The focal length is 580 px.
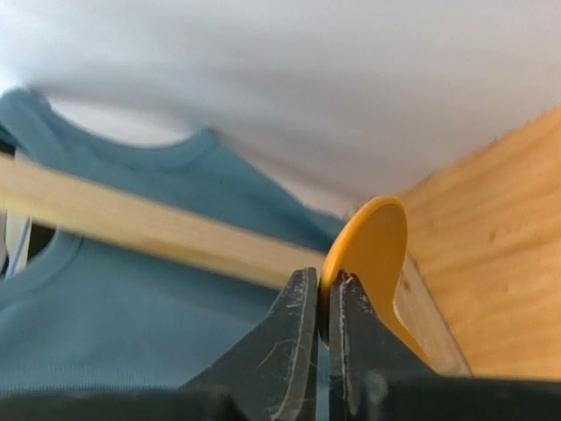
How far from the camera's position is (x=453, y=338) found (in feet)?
1.650

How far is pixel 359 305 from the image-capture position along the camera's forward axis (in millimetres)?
117

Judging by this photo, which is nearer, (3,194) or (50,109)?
(3,194)

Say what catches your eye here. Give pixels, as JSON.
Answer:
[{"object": "yellow spoon", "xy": [369, 247]}]

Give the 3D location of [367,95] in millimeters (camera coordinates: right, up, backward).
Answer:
(76, 100, -504)

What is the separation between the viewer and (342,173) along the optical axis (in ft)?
2.075

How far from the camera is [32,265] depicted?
0.411 metres

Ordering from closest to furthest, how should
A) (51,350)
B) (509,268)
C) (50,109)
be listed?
(51,350), (509,268), (50,109)

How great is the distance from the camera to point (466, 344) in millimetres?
488

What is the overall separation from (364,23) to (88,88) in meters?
0.279

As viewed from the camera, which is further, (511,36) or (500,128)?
(500,128)

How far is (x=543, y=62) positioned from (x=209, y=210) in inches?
12.40

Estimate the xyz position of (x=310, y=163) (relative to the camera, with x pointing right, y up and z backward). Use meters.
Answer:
(0.033, 0.051, -0.626)

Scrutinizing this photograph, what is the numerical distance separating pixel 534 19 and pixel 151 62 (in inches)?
12.25

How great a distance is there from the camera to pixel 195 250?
0.465m

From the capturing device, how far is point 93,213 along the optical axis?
44.1cm

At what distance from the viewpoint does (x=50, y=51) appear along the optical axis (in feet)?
1.716

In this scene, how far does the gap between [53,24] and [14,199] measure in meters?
0.160
